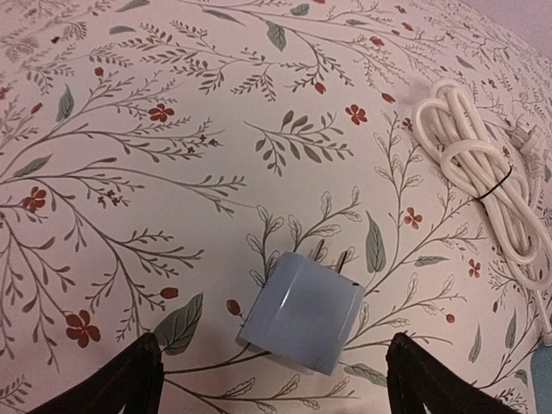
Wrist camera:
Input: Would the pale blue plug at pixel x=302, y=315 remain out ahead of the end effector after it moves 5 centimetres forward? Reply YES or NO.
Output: NO
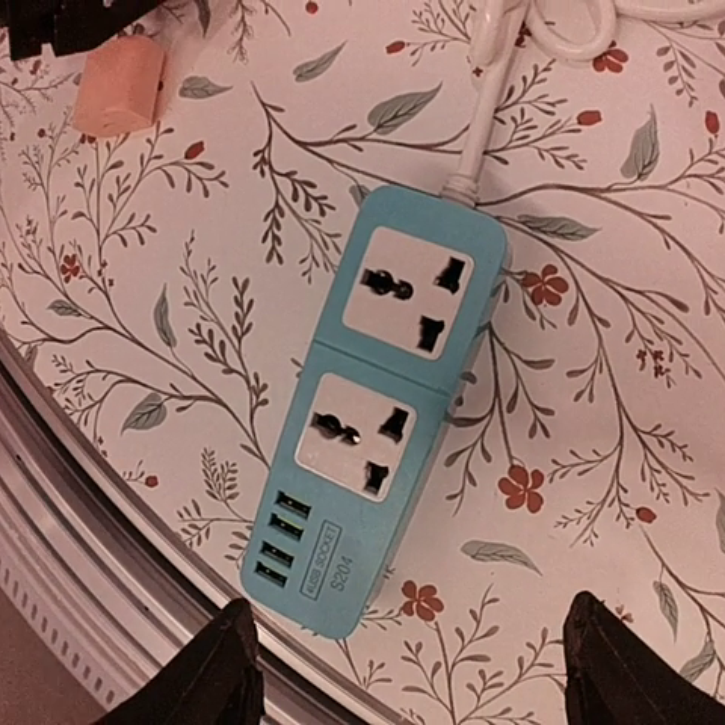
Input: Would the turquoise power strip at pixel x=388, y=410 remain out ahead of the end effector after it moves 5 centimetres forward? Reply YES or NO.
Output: YES
